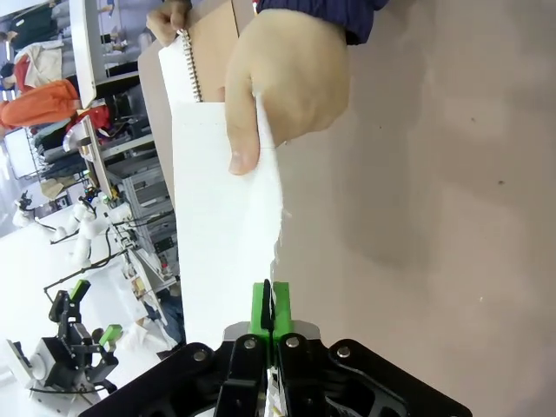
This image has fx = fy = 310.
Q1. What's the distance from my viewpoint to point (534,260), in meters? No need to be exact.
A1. approx. 0.19 meters

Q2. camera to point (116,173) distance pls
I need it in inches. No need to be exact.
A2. approx. 89 inches

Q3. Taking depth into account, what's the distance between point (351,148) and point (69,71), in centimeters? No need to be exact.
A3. approx. 357 centimeters

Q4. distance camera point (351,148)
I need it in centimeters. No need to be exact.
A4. approx. 31 centimeters

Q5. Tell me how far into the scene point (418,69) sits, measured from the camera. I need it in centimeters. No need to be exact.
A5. approx. 22 centimeters

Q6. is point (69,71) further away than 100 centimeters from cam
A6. yes

